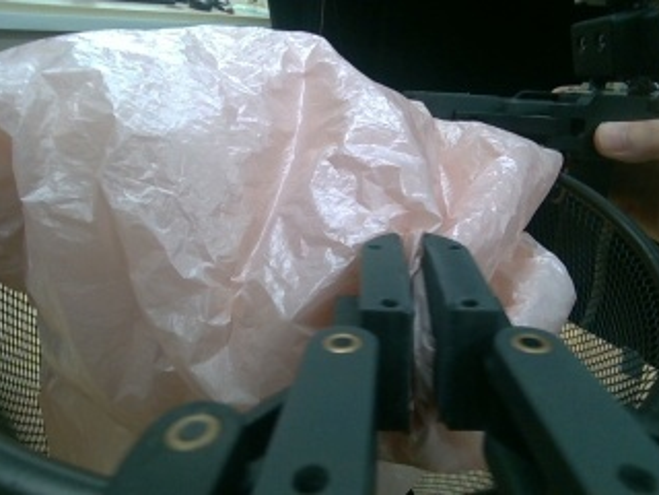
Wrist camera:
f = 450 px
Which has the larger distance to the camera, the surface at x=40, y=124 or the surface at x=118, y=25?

surface at x=118, y=25

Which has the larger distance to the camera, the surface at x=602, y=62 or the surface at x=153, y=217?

surface at x=602, y=62

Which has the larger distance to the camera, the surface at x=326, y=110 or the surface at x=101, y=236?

surface at x=326, y=110

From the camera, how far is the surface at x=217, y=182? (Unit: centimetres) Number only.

11.4

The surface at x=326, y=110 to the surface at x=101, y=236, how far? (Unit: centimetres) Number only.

7.0

